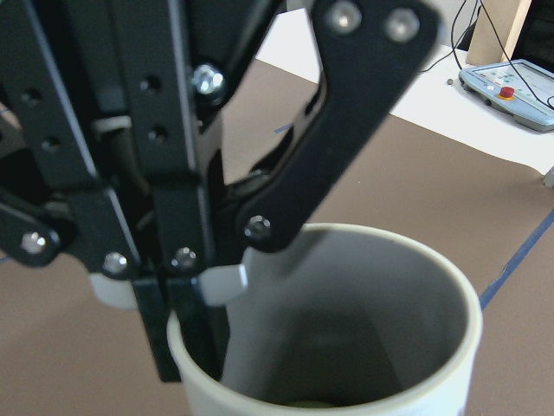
[INFO] depth reading for the point at x=241, y=321 (m): 0.150
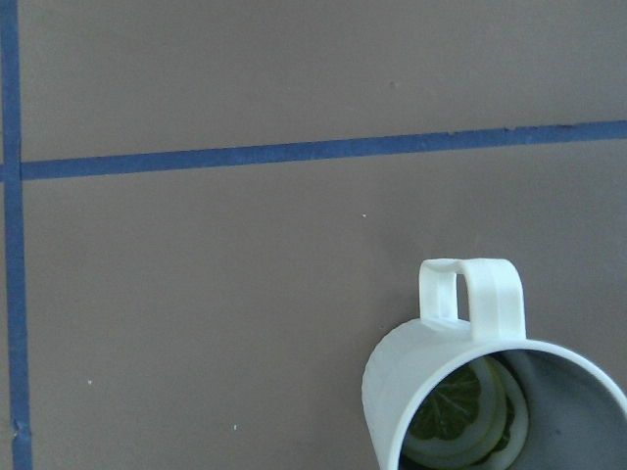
[INFO] depth reading for the point at x=123, y=169 (m): 0.243
